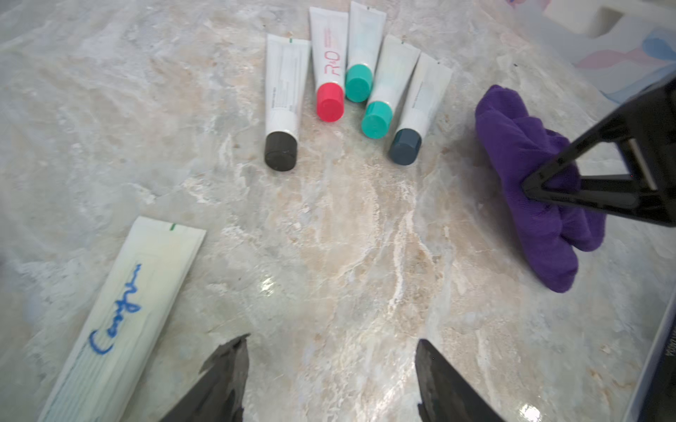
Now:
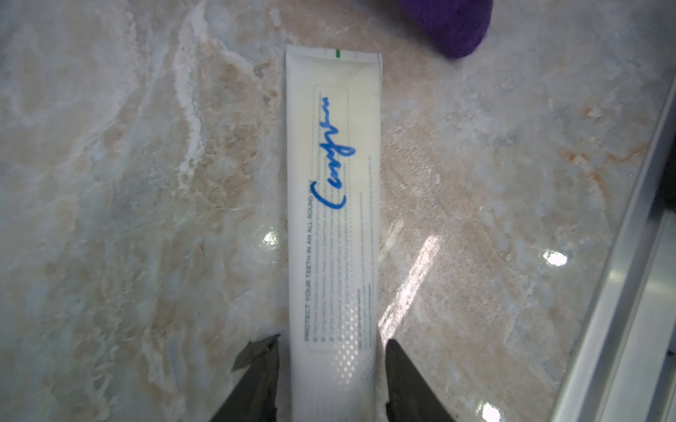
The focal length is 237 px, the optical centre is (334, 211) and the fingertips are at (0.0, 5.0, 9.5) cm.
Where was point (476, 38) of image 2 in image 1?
[562, 289]
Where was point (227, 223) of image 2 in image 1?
[408, 344]
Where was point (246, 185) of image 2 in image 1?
[420, 325]
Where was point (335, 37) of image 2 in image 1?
[474, 254]
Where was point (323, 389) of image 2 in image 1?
out of view
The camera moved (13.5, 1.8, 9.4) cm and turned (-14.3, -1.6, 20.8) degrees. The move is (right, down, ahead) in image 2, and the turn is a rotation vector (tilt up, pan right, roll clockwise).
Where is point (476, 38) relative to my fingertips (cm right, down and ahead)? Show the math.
Match in image 1: (562, 289)
Lens distortion: small, but non-square pixels can throw off triangulation
Estimated depth ≈ 12.2 cm
Right of the camera ≈ 7.3 cm
Down from the camera ≈ -8.4 cm
Offset = (right, down, depth) - fingertips = (7.3, -8.4, 12.2) - (0.0, 5.0, 9.5) = (7.3, -13.4, 2.7) cm
Between the fingers? no
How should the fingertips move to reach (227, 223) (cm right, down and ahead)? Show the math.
Match in image 1: (408, 344)
Lens distortion: small
Without the rotation = (408, 344) rotated by (14.3, 1.6, -20.8) degrees = (438, 244)
Parallax in x = 438 - 227 = 211 px
Pixels from centre = 438 - 334 = 104 px
Depth = (focal length * move right - pixels from centre * move ahead) / parallax = (237 * 13.5 - 104 * 9.4) / 211 = (3199.5 - 977.6) / 211 = 2221.9 / 211 = 10.5 cm
Right of the camera = (x - centre x) * depth / focal length = (227 - 334) * 10.5 / 237 = -4.7 cm
Down from the camera = (y - centre y) * depth / focal length = (223 - 211) * 10.5 / 237 = 0.5 cm
Offset = (right, down, depth) - fingertips = (-4.7, 0.5, 10.5) - (0.0, 5.0, 9.5) = (-4.7, -4.5, 1.0) cm
Between the fingers? no
